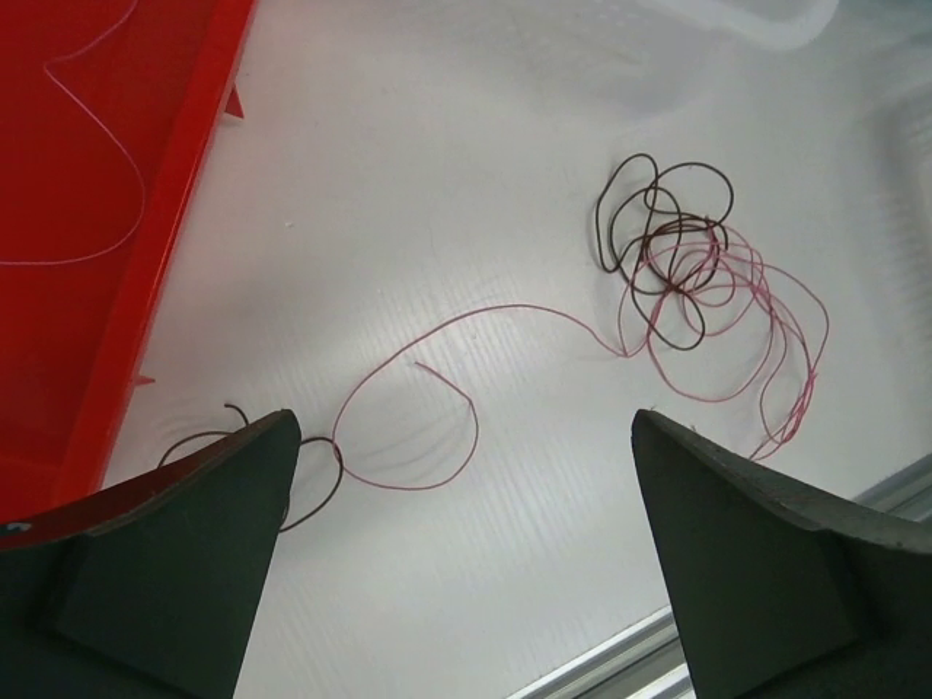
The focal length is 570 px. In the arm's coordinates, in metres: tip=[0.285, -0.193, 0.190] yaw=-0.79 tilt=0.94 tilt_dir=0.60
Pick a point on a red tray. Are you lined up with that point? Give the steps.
Red tray: at (153, 79)
Spot straight below the gripper: (396, 398)
Gap right in the picture ≈ -0.125 m
Gap up in the picture ≈ 0.163 m
Picture right, in the arm's axes = (cos(yaw), sin(yaw)) = (cos(-0.79), sin(-0.79)) = (0.704, -0.710)
Picture up, in the arm's axes = (-sin(yaw), cos(yaw)) = (0.710, 0.704)
Move = gap right × picture right + gap up × picture up = -0.125 × (0.704, -0.710) + 0.163 × (0.710, 0.704) = (0.028, 0.204) m
Target = tip + move = (0.285, -0.193) + (0.028, 0.204) = (0.313, 0.011) m
Distance to move = √(0.028² + 0.204²) = 0.206 m
Lined up (within 0.02 m)? 0.206 ≥ 0.02, so no
